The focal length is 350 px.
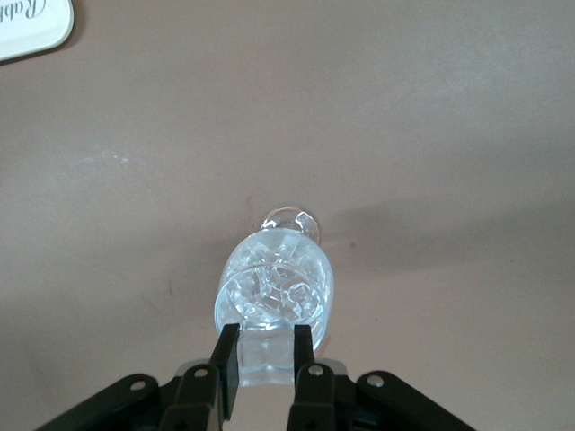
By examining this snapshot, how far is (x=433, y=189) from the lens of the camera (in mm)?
366

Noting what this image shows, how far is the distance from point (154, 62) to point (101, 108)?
7.7cm

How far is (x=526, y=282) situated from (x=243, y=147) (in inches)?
13.41

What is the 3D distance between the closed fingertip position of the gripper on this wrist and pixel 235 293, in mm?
30

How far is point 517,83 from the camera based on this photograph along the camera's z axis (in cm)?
34.3

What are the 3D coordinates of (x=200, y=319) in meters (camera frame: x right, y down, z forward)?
(-0.105, 0.121, 0.410)

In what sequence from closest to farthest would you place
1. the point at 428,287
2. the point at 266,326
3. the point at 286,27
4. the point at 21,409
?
the point at 266,326 → the point at 286,27 → the point at 428,287 → the point at 21,409

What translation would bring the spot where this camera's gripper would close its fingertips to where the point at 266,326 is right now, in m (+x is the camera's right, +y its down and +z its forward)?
(-0.001, -0.005, 0.009)

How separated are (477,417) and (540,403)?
71mm

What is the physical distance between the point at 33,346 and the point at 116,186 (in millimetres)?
238

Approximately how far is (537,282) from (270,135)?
1.084 ft

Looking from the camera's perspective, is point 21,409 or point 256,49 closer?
point 256,49

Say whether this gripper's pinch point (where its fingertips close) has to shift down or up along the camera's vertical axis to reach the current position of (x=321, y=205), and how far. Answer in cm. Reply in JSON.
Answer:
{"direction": "up", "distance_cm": 7.3}

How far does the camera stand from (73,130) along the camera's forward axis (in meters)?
0.384

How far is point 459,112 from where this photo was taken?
35.2 cm

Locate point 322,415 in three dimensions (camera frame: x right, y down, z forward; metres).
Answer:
(0.009, 0.051, 0.088)

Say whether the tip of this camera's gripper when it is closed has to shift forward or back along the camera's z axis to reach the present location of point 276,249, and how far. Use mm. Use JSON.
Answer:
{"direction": "forward", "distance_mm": 23}

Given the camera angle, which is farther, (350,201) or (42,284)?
(42,284)

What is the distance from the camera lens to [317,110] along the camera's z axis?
362mm

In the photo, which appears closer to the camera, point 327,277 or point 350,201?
point 327,277

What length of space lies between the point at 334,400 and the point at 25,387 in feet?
1.698

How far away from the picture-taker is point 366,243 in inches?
15.01

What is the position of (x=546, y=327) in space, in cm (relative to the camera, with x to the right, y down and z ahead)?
(28.5, 12.3, 38.2)

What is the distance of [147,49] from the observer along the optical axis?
363mm

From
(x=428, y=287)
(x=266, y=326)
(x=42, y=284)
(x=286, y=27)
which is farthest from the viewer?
(x=42, y=284)

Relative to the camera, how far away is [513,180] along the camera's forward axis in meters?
0.359

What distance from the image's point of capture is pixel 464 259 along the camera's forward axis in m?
0.376
